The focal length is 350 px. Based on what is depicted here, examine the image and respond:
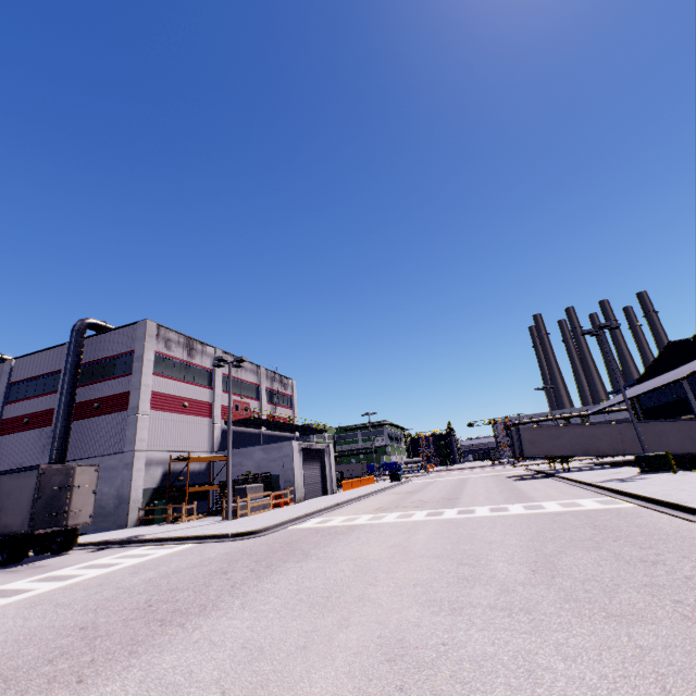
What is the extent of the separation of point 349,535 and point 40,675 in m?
9.60

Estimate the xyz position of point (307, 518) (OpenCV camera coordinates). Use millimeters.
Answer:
(-2263, 9445, 19312)

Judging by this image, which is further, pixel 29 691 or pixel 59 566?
pixel 59 566

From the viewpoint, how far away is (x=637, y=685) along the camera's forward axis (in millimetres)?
3453

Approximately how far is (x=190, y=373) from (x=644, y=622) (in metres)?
32.1

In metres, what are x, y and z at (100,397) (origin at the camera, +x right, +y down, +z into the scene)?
(-19.22, 3.84, 27.03)

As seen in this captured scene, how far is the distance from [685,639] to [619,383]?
80.5ft

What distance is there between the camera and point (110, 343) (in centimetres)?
2842

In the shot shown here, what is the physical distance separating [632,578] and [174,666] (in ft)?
24.8

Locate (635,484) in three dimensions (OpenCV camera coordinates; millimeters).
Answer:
(13703, 6502, 16578)

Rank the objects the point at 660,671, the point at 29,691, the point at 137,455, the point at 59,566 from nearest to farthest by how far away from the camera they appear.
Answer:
the point at 660,671 < the point at 29,691 < the point at 59,566 < the point at 137,455

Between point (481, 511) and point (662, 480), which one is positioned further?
point (662, 480)

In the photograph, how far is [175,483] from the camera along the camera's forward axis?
1065 inches

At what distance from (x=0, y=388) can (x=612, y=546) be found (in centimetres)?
4412

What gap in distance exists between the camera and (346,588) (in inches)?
285

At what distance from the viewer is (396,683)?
3.91 m

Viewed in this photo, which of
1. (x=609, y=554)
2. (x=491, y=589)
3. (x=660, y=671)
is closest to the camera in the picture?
(x=660, y=671)

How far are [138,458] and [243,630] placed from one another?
897 inches

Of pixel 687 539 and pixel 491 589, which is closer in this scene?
pixel 491 589

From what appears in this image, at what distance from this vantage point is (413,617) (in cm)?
555

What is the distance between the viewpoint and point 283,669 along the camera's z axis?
446 centimetres

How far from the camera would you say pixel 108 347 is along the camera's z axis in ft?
93.0

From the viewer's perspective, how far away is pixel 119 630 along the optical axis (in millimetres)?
6363
